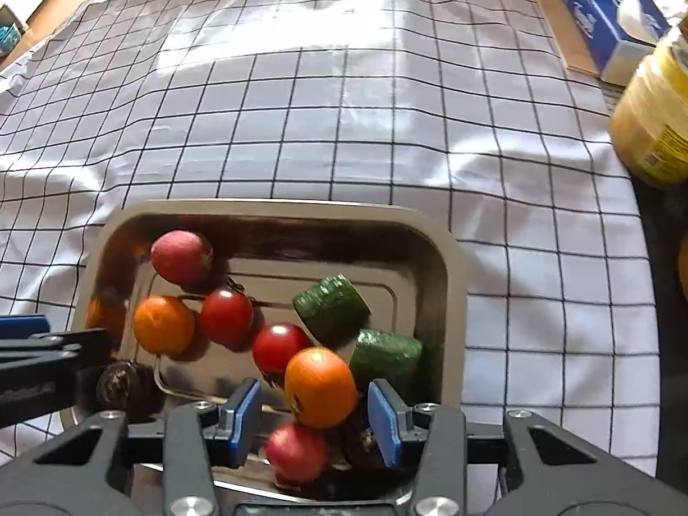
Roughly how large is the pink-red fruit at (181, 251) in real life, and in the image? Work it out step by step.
Real size ≈ 3.6 cm
Endpoints: (174, 284), (187, 231)
Size in the image = √((187 − 174)² + (284 − 231)²) = 55 px
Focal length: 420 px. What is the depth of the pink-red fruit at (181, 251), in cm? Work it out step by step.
Depth = focal length × real size / size in the image = 420 × 3.6 / 55 = 27.5 cm
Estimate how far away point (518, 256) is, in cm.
26.1
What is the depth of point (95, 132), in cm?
36.5
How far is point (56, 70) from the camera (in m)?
0.427
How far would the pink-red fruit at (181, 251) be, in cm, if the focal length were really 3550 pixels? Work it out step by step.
Depth = focal length × real size / size in the image = 3550 × 3.6 / 55 = 232.4 cm
